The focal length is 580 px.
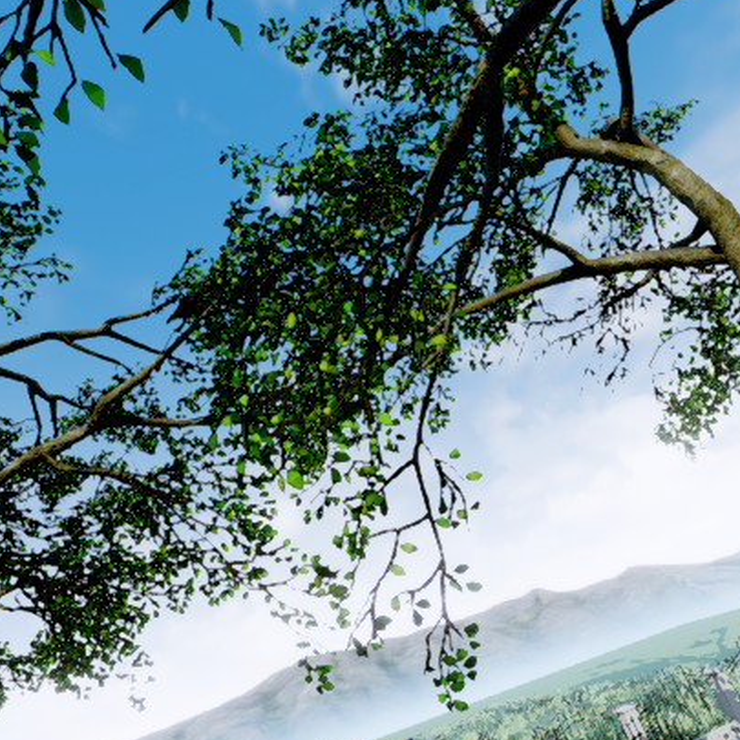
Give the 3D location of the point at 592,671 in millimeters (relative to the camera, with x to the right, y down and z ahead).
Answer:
(23502, 32059, 57634)

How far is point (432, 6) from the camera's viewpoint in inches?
383

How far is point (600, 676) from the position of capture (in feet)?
163

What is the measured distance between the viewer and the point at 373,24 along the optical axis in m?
22.9

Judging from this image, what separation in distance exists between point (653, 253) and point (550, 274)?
10.4ft

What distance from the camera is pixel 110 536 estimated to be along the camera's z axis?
1680 centimetres

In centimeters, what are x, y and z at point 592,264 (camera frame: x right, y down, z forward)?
(690, -307, 1865)

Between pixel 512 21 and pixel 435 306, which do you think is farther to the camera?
pixel 435 306

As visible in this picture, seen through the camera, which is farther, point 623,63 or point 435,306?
point 435,306

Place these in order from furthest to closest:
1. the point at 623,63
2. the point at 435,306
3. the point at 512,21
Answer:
the point at 435,306 → the point at 623,63 → the point at 512,21

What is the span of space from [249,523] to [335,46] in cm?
1642

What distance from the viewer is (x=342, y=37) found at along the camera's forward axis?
71.1ft

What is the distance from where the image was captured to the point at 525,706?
41.5m

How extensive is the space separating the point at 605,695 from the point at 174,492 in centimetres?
3176

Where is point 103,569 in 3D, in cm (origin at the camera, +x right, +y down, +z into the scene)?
(-804, 612, 1698)

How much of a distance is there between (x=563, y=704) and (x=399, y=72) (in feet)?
116

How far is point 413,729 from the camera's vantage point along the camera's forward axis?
6086 cm

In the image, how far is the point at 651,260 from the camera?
17.4m

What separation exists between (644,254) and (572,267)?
217cm

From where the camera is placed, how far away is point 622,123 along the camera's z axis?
18462 mm

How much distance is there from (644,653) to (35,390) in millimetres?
62532

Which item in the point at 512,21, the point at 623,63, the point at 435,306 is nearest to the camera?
the point at 512,21
